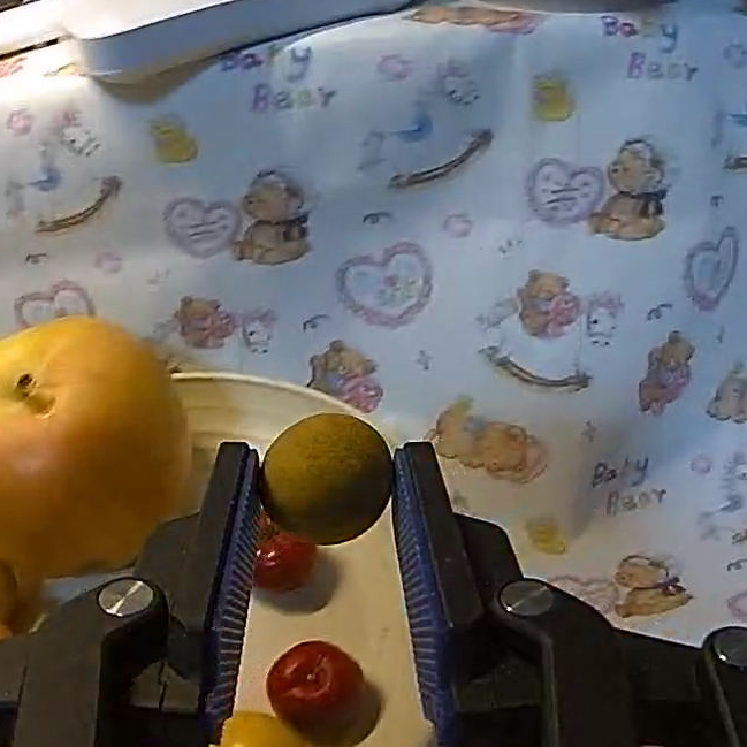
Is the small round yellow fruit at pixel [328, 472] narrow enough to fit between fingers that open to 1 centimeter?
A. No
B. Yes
A
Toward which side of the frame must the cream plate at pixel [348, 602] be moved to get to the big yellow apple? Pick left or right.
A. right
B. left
B
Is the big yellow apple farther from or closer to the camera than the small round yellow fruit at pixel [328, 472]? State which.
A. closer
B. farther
B
